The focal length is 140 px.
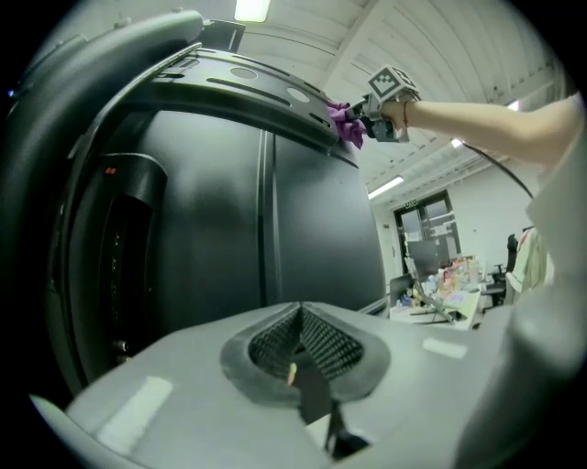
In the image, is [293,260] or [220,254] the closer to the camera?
[220,254]

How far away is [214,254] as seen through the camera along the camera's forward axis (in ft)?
0.400

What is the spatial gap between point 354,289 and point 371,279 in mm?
55

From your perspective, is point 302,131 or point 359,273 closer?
point 302,131

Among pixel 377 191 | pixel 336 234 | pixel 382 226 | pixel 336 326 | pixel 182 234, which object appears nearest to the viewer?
pixel 336 326

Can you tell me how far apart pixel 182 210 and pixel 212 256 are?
0.187 ft

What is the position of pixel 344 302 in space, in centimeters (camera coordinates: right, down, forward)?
(7.2, 10.2, 18.6)

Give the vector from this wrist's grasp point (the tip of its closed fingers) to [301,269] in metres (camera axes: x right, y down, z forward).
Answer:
(-0.001, -0.010, 0.056)

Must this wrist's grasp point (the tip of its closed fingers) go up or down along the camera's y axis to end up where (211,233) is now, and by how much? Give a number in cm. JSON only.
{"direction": "up", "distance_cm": 5.5}

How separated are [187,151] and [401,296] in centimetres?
142.8

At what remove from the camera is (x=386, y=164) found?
215.0 centimetres

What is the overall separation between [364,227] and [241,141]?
26.4cm

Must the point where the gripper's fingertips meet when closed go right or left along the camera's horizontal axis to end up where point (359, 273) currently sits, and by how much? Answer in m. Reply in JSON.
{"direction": "right", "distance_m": 0.102}

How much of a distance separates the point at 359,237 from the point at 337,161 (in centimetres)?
17.3

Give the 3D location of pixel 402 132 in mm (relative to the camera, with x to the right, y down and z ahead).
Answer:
(220, -212, 204)

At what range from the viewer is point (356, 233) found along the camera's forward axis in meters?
0.241

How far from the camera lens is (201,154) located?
0.137 metres

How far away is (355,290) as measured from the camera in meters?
0.204

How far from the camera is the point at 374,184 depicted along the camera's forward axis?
8.855 feet

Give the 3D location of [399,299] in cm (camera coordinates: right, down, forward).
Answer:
(85.6, 53.7, 92.5)

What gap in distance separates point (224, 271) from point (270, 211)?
3.36 inches

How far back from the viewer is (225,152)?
0.503 ft

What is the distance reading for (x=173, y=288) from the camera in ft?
0.314

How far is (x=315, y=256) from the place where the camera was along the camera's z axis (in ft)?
0.596

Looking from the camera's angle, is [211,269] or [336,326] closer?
[336,326]

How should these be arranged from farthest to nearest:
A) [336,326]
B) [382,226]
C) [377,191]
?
[382,226] > [377,191] > [336,326]

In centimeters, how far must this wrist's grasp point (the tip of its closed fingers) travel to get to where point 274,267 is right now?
5.2
